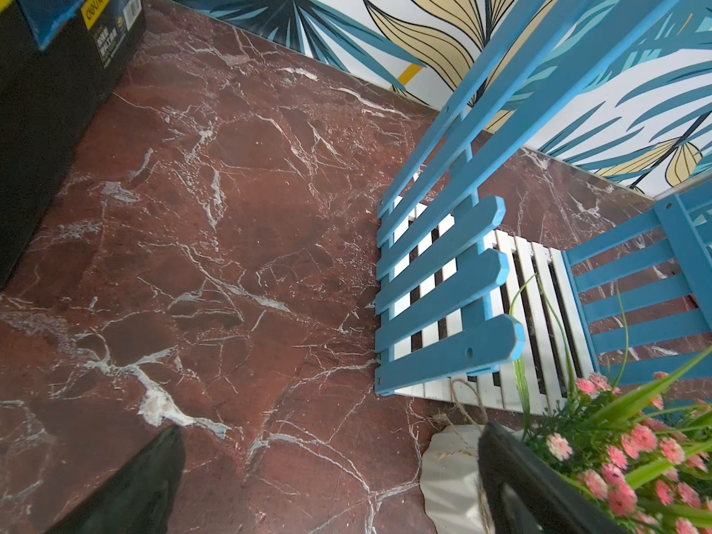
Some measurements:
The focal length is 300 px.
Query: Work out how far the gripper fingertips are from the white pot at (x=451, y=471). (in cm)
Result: Around 19.3 cm.
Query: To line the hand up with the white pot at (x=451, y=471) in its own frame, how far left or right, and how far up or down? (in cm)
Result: Right 9.3 cm / down 15.1 cm.
